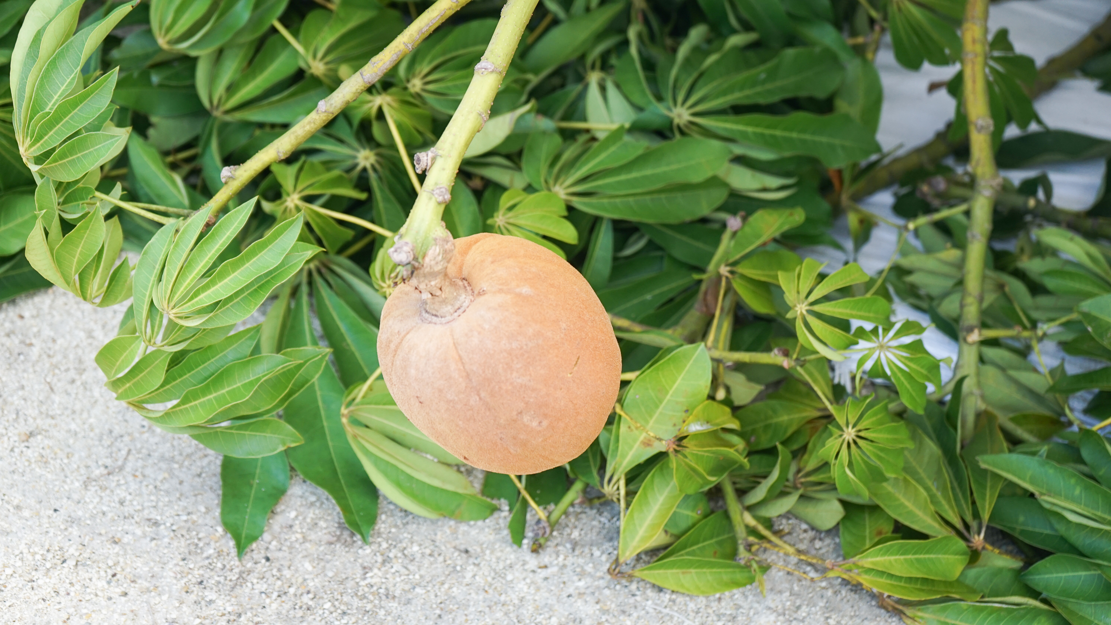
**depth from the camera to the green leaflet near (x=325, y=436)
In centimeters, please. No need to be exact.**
50 cm

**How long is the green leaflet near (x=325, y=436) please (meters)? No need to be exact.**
0.13 m

